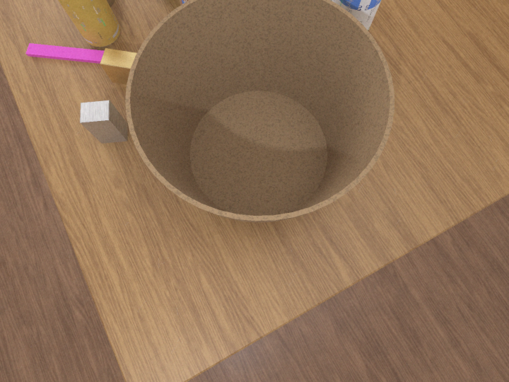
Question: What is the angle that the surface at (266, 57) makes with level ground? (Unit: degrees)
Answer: 79 deg

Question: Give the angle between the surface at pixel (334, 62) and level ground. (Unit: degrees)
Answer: 80 deg

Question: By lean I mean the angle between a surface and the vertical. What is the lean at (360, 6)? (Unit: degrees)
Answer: 0 deg

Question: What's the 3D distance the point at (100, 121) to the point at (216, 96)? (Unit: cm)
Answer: 14.8 cm

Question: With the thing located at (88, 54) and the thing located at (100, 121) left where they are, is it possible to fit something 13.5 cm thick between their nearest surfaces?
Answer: No

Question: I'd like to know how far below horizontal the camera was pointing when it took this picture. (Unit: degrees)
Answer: 74 deg

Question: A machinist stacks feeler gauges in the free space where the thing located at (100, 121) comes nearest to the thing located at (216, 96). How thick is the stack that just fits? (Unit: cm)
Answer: 6.8 cm

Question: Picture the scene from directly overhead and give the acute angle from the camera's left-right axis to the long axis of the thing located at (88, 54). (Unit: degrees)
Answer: 7 deg

